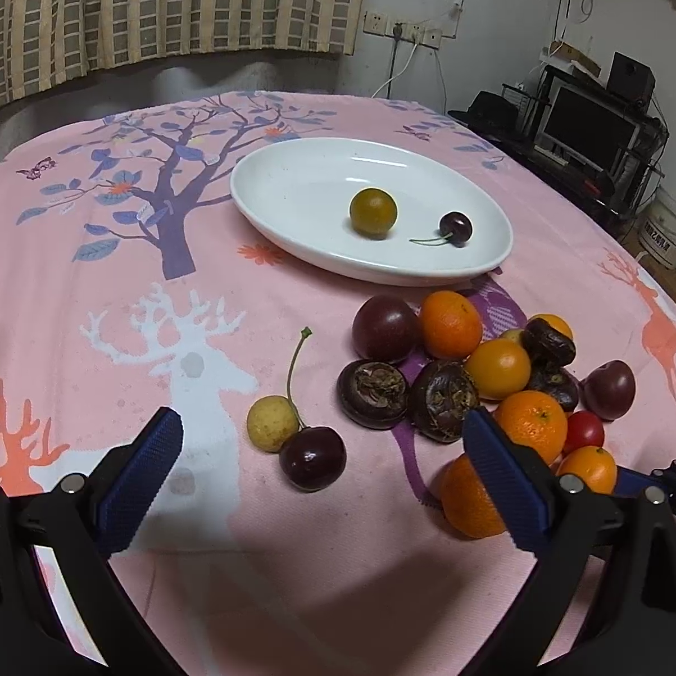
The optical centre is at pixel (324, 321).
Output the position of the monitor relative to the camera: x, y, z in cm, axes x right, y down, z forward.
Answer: (111.7, -80.6, 97.5)
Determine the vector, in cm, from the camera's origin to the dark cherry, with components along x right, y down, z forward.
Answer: (11.6, -7.6, 27.7)
